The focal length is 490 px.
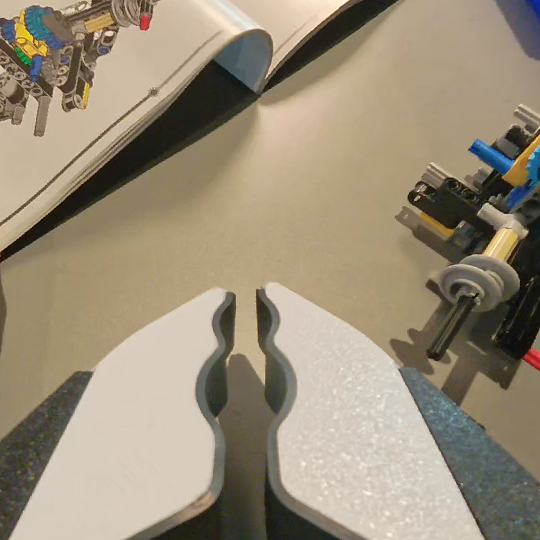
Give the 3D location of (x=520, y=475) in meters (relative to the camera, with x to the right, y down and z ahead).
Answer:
(0.038, 0.031, 0.072)

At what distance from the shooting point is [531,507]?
0.067 metres

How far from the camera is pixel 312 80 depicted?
244 millimetres

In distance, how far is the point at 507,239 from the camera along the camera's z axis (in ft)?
0.528

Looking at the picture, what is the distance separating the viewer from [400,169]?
0.225 meters

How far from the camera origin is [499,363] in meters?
0.183

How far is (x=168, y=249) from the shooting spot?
0.596ft

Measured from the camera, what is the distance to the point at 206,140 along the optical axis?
0.697 ft

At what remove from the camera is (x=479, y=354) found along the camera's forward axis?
0.184 m

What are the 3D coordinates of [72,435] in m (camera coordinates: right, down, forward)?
(-0.033, 0.028, 0.077)

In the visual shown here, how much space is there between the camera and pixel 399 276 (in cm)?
19.5
